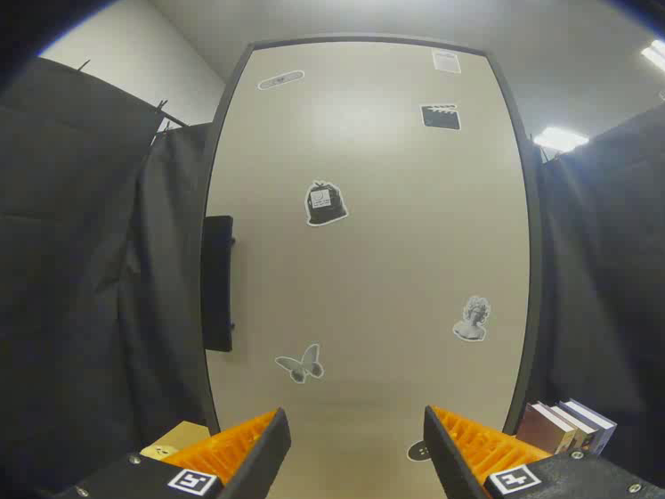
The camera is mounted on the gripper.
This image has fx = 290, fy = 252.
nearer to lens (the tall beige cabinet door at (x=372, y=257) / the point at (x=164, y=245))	the tall beige cabinet door at (x=372, y=257)
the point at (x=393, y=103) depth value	30 cm
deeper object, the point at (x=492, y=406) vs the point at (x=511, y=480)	the point at (x=492, y=406)
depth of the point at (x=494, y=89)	28 cm
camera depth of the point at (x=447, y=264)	27 cm
